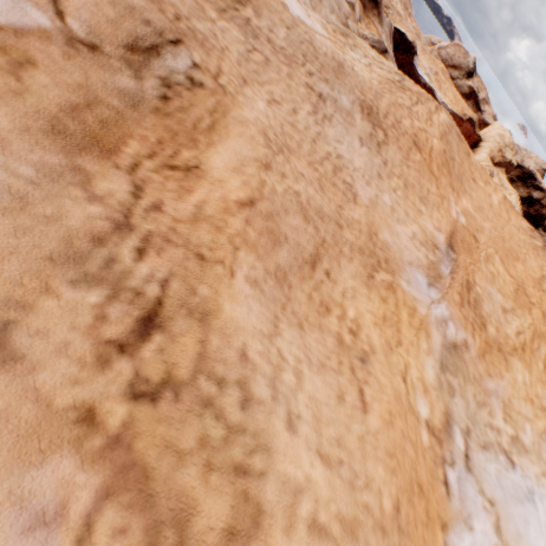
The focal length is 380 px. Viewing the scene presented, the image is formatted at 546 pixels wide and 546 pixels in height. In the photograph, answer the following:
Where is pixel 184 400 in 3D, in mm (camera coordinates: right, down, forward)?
(-651, 954, 3036)

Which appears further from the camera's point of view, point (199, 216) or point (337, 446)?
point (199, 216)

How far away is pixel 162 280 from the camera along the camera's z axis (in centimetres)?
355

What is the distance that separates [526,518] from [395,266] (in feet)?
13.1

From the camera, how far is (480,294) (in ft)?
23.9

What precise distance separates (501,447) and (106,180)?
22.3ft

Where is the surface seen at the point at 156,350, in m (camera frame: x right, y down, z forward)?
(-0.92, 0.61, 3.20)

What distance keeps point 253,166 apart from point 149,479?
366 cm

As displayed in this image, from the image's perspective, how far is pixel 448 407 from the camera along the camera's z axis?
5563 millimetres

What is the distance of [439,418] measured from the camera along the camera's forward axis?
524cm

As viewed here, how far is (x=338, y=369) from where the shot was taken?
167 inches

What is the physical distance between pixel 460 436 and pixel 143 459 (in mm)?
4629

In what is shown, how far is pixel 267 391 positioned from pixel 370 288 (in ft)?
9.41

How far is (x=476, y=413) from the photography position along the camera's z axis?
19.8 ft

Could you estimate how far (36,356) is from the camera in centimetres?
288

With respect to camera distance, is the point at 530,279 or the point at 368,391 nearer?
the point at 368,391

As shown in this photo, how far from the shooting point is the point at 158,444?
2790mm

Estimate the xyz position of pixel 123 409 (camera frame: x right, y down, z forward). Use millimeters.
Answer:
(-1033, 948, 2856)

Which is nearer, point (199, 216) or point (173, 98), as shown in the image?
point (199, 216)

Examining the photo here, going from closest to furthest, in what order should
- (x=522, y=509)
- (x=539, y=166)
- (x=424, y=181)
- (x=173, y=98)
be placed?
1. (x=173, y=98)
2. (x=522, y=509)
3. (x=424, y=181)
4. (x=539, y=166)

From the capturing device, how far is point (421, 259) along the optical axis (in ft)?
21.3

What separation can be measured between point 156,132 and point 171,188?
0.90 meters

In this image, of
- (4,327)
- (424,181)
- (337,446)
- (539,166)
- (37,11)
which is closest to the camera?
(4,327)
